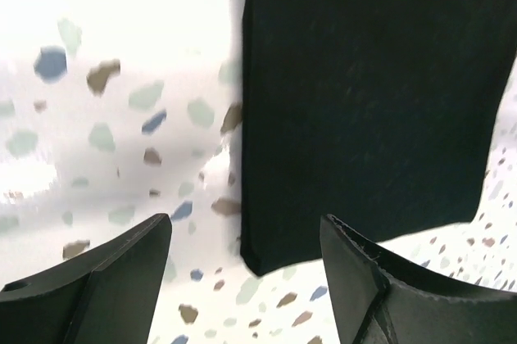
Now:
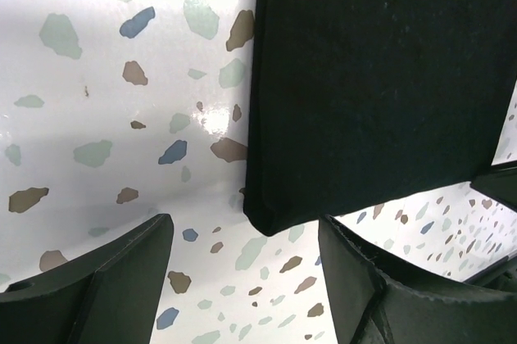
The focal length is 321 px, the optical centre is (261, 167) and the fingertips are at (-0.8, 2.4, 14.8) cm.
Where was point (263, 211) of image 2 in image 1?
[255, 256]
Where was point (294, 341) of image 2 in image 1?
out of view
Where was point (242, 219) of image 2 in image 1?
[239, 261]
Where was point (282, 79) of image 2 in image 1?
[265, 153]
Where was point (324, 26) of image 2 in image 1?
[294, 115]
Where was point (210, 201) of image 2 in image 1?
[213, 248]
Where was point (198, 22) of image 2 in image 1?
[199, 116]
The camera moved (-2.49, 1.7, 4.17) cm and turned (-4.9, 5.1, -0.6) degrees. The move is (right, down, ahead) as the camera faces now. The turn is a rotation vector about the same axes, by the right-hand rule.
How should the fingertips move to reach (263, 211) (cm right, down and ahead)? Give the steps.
Same point in image 1: (255, 256)
Lens distortion: small
Without the rotation = (255, 256) rotated by (4.9, -5.1, 0.6) degrees = (226, 227)
Shift in x = 226 - 263 = -37 px
Pixels from centre = 226 - 261 = -35 px
Depth = (focal length × move right - pixels from centre × move ahead) / shift = (321 × (-2.49) - (-35) × 4.17) / (-37) = (-799.29 - (-145.95)) / (-37) = -653.34 / (-37) = 17.7 cm
Right of the camera = (x - centre x) × depth / focal length = (263 - 261) × 17.7 / 321 = 0.1 cm
Down from the camera = (y - centre y) × depth / focal length = (211 - 167) × 17.7 / 321 = 2.4 cm
Offset = (right, down, depth) - fingertips = (0.1, 2.4, 17.7) - (-0.8, 2.4, 14.8) = (0.9, 0.0, 2.9) cm
If I closed now, would that point be between the fingertips? no
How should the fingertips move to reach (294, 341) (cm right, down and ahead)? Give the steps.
Same point in image 1: out of view, so can't triangulate
Depth ≈ 26.7 cm
Right of the camera ≈ 2.8 cm
Down from the camera ≈ 14.7 cm
Offset = (right, down, depth) - fingertips = (2.8, 14.7, 26.7) - (-0.8, 2.4, 14.8) = (3.6, 12.3, 11.9) cm
If I closed now, would that point be between the fingertips? no
